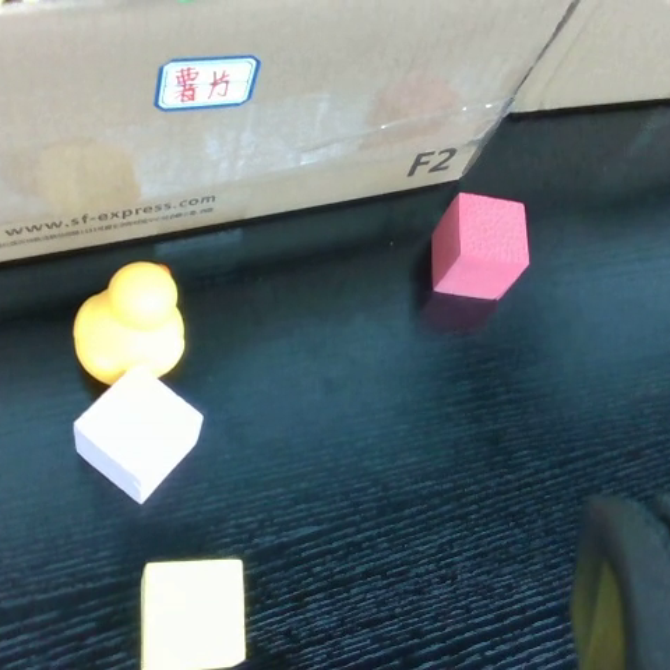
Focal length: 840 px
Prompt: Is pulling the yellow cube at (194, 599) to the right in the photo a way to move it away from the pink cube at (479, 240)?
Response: no

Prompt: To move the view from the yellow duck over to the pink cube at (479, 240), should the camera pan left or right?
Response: right

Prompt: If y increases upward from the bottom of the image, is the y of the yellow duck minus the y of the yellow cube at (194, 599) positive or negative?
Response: positive

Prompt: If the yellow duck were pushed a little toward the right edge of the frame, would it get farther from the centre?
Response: no

